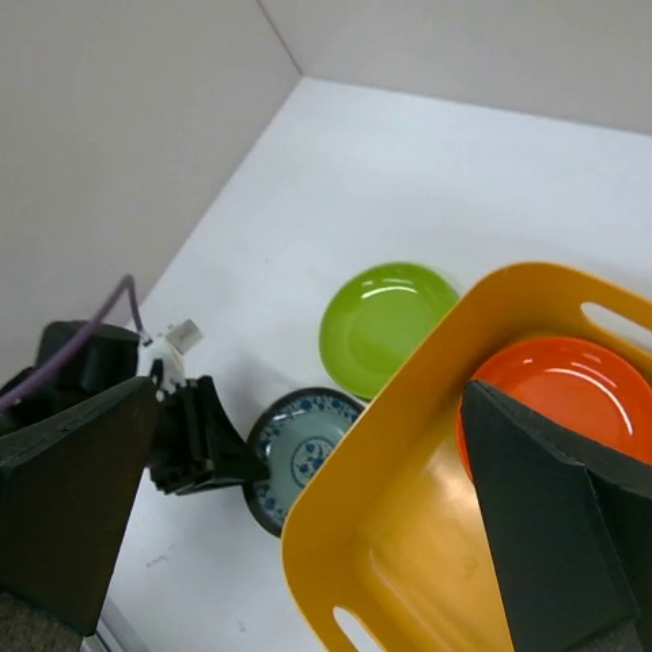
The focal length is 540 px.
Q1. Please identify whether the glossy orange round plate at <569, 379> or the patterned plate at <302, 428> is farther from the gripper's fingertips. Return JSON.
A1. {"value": "patterned plate"}

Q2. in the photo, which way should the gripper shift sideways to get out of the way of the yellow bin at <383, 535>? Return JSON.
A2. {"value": "left"}

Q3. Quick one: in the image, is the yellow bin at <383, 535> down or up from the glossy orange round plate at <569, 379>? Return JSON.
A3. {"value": "down"}

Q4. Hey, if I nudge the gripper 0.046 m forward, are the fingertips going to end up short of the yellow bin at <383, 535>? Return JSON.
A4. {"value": true}

